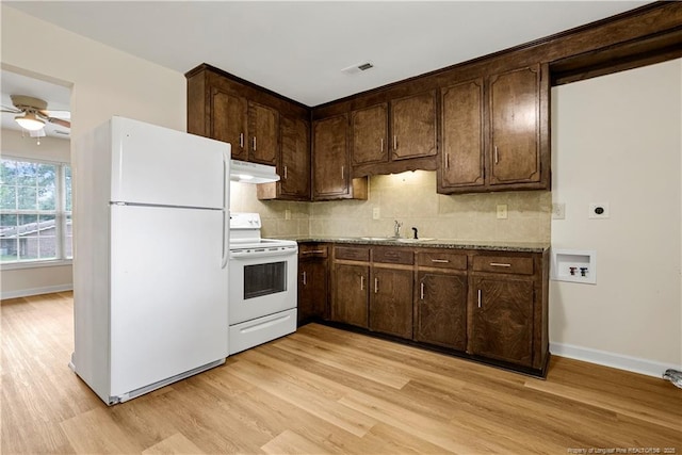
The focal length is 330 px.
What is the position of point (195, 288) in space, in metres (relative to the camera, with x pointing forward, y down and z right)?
(2.26, 0.41, -0.99)

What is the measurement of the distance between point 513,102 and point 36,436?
12.0ft

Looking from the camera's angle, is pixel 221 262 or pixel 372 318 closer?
pixel 221 262

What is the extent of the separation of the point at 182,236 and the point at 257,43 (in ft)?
5.08

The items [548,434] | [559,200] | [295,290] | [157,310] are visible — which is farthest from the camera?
[295,290]

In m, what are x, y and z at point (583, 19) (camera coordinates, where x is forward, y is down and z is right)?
(2.24, -1.40, 1.63)

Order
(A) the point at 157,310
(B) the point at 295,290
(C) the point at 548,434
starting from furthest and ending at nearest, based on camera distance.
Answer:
(B) the point at 295,290
(A) the point at 157,310
(C) the point at 548,434

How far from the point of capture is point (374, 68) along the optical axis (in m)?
2.95

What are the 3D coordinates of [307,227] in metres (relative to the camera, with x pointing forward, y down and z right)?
(4.35, 0.00, -0.44)

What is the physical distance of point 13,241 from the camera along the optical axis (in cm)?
498

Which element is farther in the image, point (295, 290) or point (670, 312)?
point (295, 290)

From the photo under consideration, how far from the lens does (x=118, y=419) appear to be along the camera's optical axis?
1787mm

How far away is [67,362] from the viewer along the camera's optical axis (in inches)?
99.3

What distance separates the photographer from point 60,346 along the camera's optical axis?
2.87 metres

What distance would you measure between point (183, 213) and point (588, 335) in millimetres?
3124

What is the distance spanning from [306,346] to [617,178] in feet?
9.04

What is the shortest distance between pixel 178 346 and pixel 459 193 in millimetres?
2577

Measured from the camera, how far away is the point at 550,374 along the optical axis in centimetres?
235

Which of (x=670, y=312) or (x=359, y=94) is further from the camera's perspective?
(x=359, y=94)

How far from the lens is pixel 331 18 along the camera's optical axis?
2.22 m

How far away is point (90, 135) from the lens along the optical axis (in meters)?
2.13

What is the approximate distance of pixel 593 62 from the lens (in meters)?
2.49

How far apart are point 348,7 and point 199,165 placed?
1.41 meters
